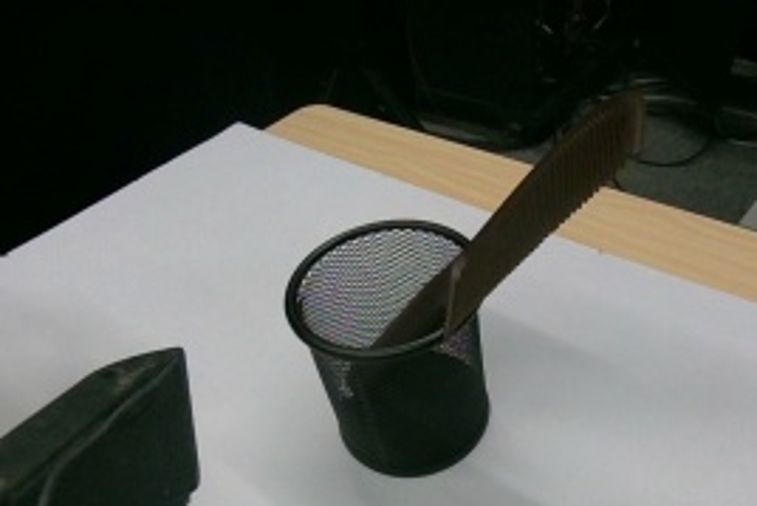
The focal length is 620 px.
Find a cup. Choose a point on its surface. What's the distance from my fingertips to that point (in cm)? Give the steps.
Where the fingertips would meet: at (484, 377), depth ≈ 11.2 cm
Cup: at (405, 391), depth ≈ 26.4 cm
Forward = object depth - fingertip depth = 26.4 - 11.2 = 15.2 cm
Right of the fingertips ≈ -2.2 cm
Down from the fingertips ≈ 1.7 cm
Distance = √(forward² + right² + down²) = √(15.2² + (-2.2)² + 1.7²) = 15.5 cm
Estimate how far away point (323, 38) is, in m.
1.480
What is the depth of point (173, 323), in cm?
41.4
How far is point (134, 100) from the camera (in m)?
1.248
